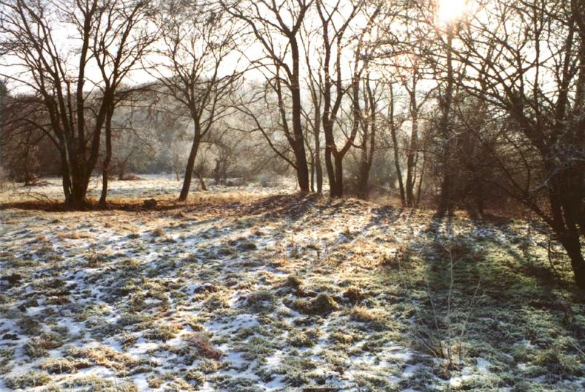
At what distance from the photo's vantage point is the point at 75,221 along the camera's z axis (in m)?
9.38

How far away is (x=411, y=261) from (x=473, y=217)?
21.5ft

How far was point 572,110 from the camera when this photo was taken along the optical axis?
466 cm

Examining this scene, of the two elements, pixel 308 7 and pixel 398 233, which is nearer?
pixel 398 233

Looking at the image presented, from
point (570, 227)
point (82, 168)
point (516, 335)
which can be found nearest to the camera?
point (516, 335)

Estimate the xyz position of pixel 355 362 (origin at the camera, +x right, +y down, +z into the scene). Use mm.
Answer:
(605, 1591, 4074)

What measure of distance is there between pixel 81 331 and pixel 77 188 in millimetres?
11008

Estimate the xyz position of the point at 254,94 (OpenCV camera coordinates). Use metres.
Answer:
(-1.38, -3.71, 15.62)

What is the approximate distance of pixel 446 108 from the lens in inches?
224

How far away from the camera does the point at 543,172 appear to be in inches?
212

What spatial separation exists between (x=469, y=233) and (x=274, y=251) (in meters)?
5.22

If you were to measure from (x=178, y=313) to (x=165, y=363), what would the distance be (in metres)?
1.13

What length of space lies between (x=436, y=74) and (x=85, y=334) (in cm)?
500

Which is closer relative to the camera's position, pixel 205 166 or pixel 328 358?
pixel 328 358

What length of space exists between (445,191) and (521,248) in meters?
4.66

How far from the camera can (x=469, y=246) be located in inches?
343

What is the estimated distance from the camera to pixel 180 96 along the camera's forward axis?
18609 mm

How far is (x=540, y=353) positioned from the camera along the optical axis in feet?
13.9

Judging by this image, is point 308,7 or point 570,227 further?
point 308,7

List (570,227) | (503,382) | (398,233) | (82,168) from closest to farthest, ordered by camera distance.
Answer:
(503,382)
(570,227)
(398,233)
(82,168)

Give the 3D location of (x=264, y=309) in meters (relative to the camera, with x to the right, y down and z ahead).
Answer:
(-0.35, 1.41, 5.28)

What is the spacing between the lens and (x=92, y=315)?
197 inches

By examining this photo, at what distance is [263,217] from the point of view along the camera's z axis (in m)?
10.9
